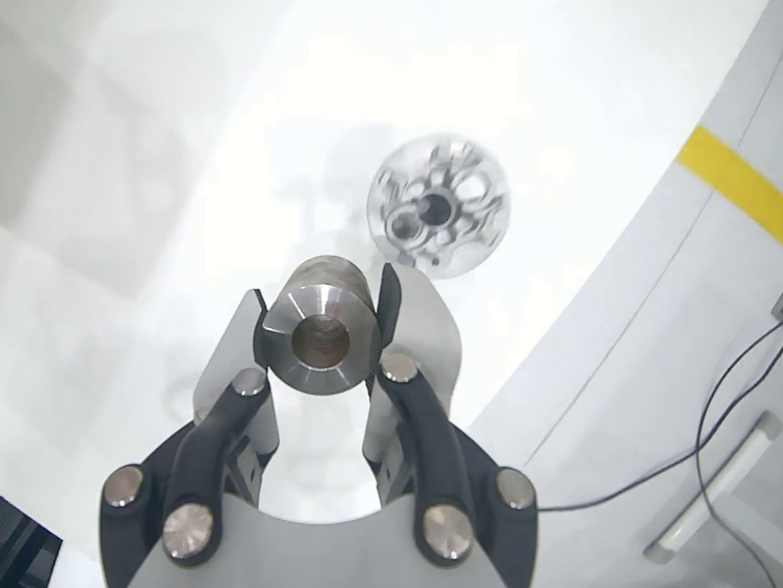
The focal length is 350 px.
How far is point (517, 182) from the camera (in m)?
0.191
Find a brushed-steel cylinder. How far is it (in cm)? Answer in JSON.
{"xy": [323, 335], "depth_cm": 11.0}
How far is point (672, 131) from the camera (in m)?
0.182
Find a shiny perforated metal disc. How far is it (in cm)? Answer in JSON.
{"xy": [438, 213], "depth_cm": 13.6}
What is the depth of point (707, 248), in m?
0.681
